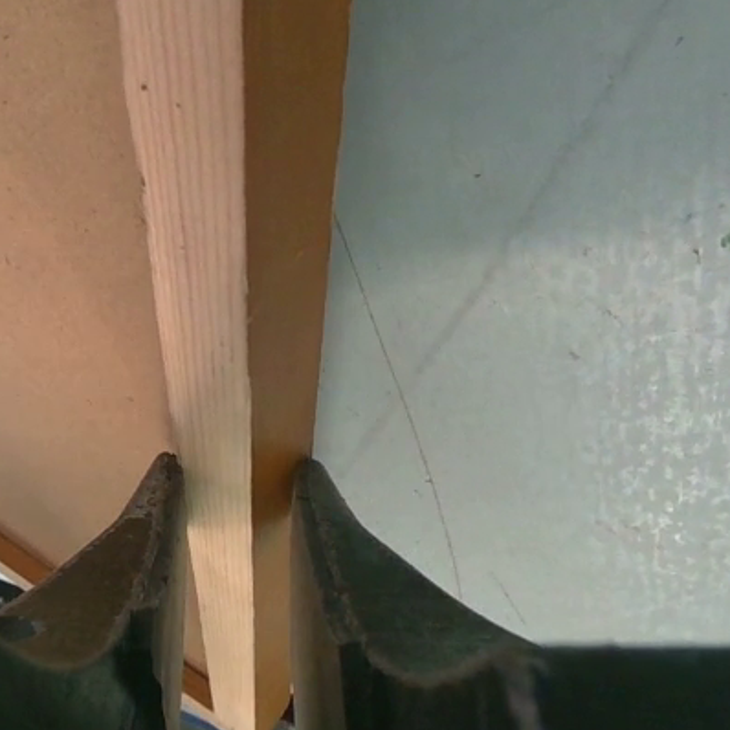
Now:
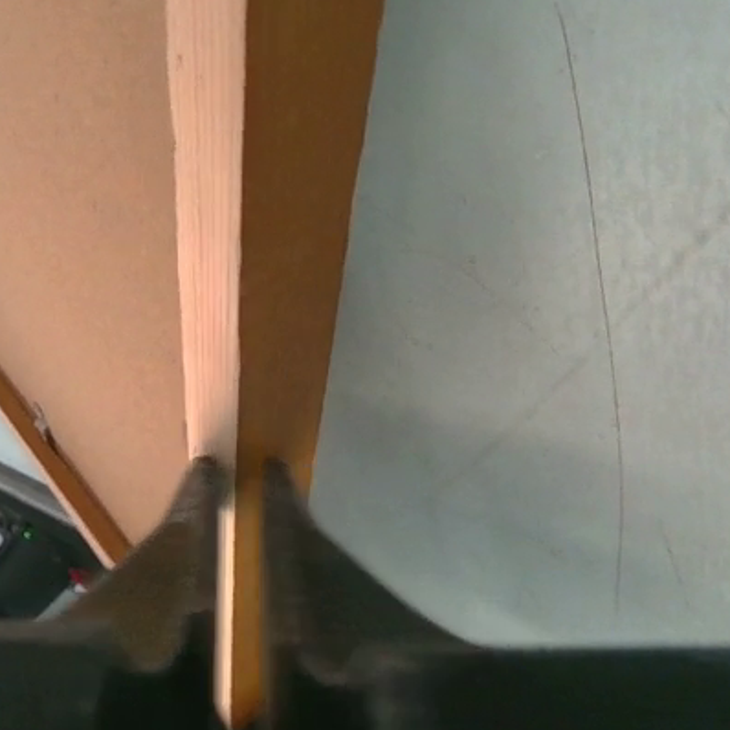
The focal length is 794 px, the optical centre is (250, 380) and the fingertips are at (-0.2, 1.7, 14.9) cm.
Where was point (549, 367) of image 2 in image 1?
[354, 429]
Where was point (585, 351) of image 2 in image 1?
[383, 413]
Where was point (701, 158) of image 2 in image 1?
[453, 215]
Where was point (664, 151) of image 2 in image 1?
[416, 208]
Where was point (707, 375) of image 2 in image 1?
[506, 433]
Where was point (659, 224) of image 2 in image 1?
[428, 285]
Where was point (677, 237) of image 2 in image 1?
[449, 298]
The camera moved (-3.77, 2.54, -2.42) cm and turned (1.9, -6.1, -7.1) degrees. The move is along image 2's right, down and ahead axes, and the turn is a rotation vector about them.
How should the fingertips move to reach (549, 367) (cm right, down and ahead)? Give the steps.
Same point in image 1: (354, 429)
Lens distortion: small
Corrected for the turn = (354, 429) rotated by (-1.9, 6.1, 7.1) degrees = (433, 475)
Disparity in x = 433 - 549 = -116 px
Pixels from centre = 433 - 250 = 183 px
Depth = (focal length · move right - pixels from centre · move ahead) / disparity = (794 · (-3.77) - 183 · (-2.42)) / (-116) = (-2993.38 - (-442.86)) / (-116) = -2550.52 / (-116) = 22.0 cm
Right of the camera = (x - centre x) · depth / focal length = (549 - 250) · 22.0 / 794 = 8.3 cm
Down from the camera = (y - centre y) · depth / focal length = (367 - 380) · 22.0 / 794 = -0.4 cm
Offset = (right, down, depth) - fingertips = (8.3, -0.4, 22.0) - (-0.2, 1.7, 14.9) = (8.5, -2.1, 7.1) cm
Between the fingers? no
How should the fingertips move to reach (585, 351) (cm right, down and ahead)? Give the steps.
Same point in image 1: (383, 413)
Lens distortion: small
Corrected for the turn = (383, 413) rotated by (-1.9, 6.1, 7.1) degrees = (465, 462)
Disparity in x = 465 - 585 = -120 px
Pixels from centre = 465 - 250 = 215 px
Depth = (focal length · move right - pixels from centre · move ahead) / disparity = (794 · (-3.77) - 215 · (-2.42)) / (-120) = (-2993.38 - (-520.3)) / (-120) = -2473.08 / (-120) = 20.6 cm
Right of the camera = (x - centre x) · depth / focal length = (585 - 250) · 20.6 / 794 = 8.7 cm
Down from the camera = (y - centre y) · depth / focal length = (351 - 380) · 20.6 / 794 = -0.8 cm
Offset = (right, down, depth) - fingertips = (8.7, -0.8, 20.6) - (-0.2, 1.7, 14.9) = (8.9, -2.5, 5.7) cm
Between the fingers? no
